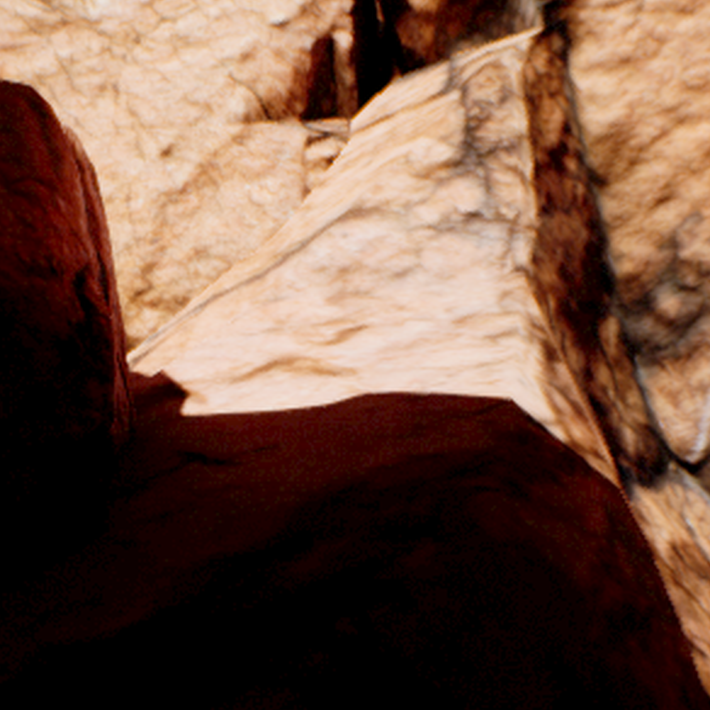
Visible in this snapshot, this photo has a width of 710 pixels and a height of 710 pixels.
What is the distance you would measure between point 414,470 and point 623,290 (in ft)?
33.5

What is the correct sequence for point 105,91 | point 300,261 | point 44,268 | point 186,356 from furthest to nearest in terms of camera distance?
point 105,91
point 300,261
point 186,356
point 44,268

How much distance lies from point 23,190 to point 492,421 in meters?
4.11

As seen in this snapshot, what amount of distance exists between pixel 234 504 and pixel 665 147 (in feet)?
40.6

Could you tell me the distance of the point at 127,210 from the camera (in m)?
13.5

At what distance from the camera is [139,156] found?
14.3 metres

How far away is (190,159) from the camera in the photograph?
14350mm

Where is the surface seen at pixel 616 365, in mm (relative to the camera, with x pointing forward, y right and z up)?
(14244, 4103, -342)

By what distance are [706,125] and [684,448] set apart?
5519 mm

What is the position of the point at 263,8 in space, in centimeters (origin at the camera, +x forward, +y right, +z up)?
(1771, -213, 700)

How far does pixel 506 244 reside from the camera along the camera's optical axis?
1257 cm

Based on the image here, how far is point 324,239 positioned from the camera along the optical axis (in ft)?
39.5

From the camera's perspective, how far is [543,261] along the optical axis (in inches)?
517

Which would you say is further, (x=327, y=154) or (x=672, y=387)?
(x=327, y=154)

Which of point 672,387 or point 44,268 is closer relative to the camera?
point 44,268

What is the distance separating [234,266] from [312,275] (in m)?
2.28

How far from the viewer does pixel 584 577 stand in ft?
18.3

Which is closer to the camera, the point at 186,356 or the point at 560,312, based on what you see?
the point at 186,356

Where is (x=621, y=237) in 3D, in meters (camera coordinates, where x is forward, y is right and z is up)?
(15.48, 4.37, 1.84)

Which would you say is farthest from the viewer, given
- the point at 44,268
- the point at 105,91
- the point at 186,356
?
the point at 105,91

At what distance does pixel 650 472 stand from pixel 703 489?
4.57 feet

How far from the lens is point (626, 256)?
50.5 feet

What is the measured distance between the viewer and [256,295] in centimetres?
1140
